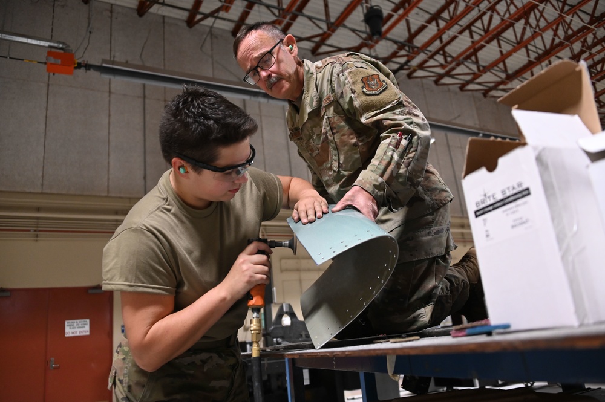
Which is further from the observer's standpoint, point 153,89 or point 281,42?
point 153,89

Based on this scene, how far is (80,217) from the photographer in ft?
18.7

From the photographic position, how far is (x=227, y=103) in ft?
4.60

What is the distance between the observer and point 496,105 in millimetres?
10430

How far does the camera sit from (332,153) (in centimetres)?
173

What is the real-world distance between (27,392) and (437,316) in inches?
224

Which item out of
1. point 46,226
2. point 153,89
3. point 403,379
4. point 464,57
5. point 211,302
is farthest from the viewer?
point 464,57

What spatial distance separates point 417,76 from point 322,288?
28.0 feet

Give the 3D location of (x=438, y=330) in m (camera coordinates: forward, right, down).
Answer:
(1.21, 0.37, 0.36)

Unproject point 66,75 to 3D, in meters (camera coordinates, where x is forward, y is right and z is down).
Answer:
(6.27, -3.37, -1.79)

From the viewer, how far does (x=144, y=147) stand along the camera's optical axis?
6.52m

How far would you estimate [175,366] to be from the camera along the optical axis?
1393 mm

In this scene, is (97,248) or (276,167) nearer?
(97,248)

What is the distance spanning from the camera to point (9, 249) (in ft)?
18.4

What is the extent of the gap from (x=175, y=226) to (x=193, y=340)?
348 mm

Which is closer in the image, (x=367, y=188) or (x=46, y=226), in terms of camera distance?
(x=367, y=188)

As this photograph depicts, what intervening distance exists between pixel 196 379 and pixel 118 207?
5085 millimetres

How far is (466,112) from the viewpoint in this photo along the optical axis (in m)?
9.89

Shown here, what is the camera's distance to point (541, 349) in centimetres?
61

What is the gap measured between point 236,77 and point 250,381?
5.35m

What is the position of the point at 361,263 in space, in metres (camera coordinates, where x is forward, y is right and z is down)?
(1.34, 0.18, 0.19)

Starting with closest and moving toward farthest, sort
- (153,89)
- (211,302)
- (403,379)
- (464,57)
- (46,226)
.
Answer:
(211,302) < (403,379) < (46,226) < (153,89) < (464,57)

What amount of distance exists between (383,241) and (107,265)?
0.78 metres
